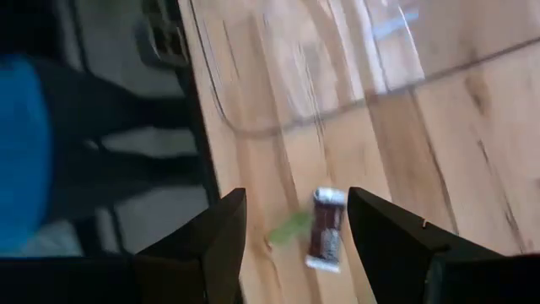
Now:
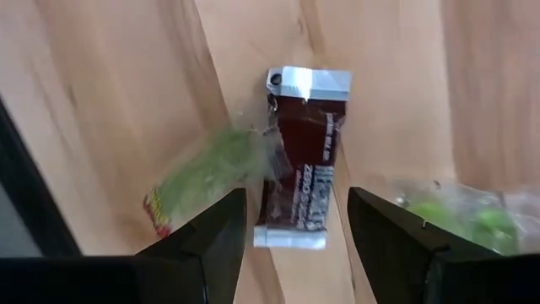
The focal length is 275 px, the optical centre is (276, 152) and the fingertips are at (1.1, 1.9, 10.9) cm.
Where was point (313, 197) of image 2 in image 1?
[330, 243]
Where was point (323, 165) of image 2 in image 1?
[334, 229]
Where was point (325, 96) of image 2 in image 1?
[334, 201]
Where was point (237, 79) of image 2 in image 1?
[303, 191]
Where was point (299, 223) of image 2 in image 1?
[324, 254]
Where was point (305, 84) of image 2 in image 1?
[328, 196]
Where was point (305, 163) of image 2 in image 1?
[326, 227]
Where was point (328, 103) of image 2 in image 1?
[335, 204]
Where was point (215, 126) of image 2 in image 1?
[293, 209]
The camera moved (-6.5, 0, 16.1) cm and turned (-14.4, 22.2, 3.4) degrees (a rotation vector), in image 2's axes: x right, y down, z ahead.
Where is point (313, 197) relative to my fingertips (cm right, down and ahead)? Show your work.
Same point in image 1: (330, 243)
Lens distortion: small
Corrected for the turn = (330, 243) rotated by (14.4, -22.2, -3.4) degrees = (225, 170)
Shift in x = 225 - 313 = -88 px
Pixels from centre = 225 - 276 = -51 px
Depth = (focal length * move right - pixels from centre * move ahead) / shift = (275 * (-6.5) - (-51) * 16.1) / (-88) = (-1787.5 - (-821.1)) / (-88) = -966.4 / (-88) = 11.0 cm
Right of the camera = (x - centre x) * depth / focal length = (313 - 276) * 11.0 / 275 = 1.5 cm
Down from the camera = (y - centre y) * depth / focal length = (197 - 152) * 11.0 / 275 = 1.8 cm
From the fingertips = (right, down, depth) - fingertips = (1.5, 1.8, 11.0) - (1.1, 1.9, 10.9) = (0.4, -0.1, 0.1) cm
Between the fingers? yes
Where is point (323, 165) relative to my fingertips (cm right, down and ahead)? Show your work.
Same point in image 1: (334, 229)
Lens distortion: small
Corrected for the turn = (334, 229) rotated by (14.4, -22.2, -3.4) degrees = (228, 157)
Shift in x = 228 - 323 = -95 px
Pixels from centre = 228 - 276 = -48 px
Depth = (focal length * move right - pixels from centre * move ahead) / shift = (275 * (-6.5) - (-48) * 16.1) / (-95) = (-1787.5 - (-772.8)) / (-95) = -1014.7 / (-95) = 10.7 cm
Right of the camera = (x - centre x) * depth / focal length = (323 - 276) * 10.7 / 275 = 1.8 cm
Down from the camera = (y - centre y) * depth / focal length = (165 - 152) * 10.7 / 275 = 0.5 cm
From the fingertips = (right, down, depth) - fingertips = (1.8, 0.5, 10.7) - (1.1, 1.9, 10.9) = (0.7, -1.4, -0.2) cm
Between the fingers? maybe
